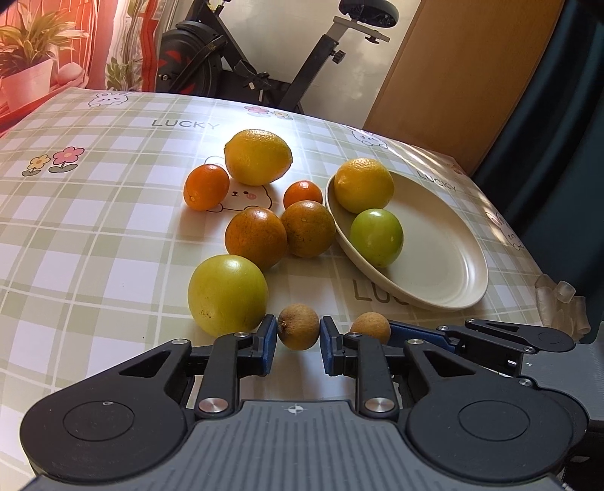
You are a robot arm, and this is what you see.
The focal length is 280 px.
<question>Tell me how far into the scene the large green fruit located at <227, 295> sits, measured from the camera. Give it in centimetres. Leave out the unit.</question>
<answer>13.6</answer>
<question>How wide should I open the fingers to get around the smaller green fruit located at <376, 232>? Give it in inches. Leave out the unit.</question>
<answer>1.8</answer>
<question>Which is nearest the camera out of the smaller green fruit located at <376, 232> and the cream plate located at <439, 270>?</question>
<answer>smaller green fruit</answer>
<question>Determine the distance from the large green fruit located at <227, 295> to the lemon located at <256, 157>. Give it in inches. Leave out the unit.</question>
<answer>5.6</answer>
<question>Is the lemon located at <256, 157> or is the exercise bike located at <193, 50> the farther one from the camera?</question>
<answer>exercise bike</answer>
